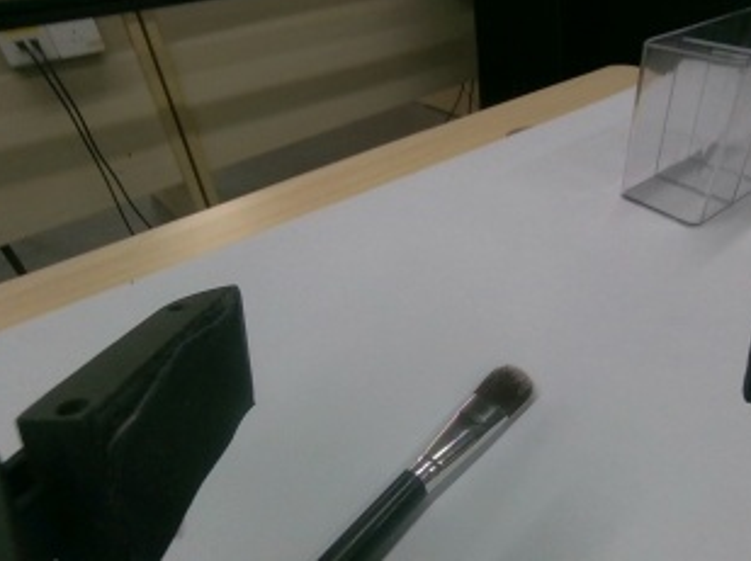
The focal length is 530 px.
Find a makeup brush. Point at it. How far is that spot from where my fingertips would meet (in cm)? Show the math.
Where the fingertips would meet: pixel (493, 300), depth ~ 11.2 cm
Makeup brush: pixel (445, 457), depth ~ 19.9 cm
Forward = object depth - fingertip depth = 19.9 - 11.2 = 8.7 cm
Right of the fingertips ~ -1.0 cm
Down from the fingertips ~ 6.5 cm
Total distance = sqrt(forward**2 + right**2 + down**2) = sqrt(8.7**2 + (-1.0)**2 + 6.5**2) = 10.9 cm
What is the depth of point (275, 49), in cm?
138.8
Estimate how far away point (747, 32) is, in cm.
34.9
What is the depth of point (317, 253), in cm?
31.4
